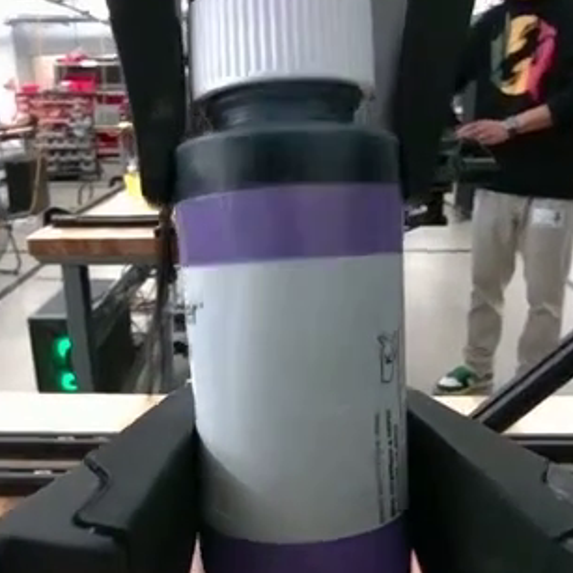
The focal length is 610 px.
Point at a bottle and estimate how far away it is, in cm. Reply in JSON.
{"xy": [293, 346], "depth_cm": 7.4}
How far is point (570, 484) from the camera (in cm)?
7.0
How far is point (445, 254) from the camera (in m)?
4.417
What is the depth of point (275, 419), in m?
0.075
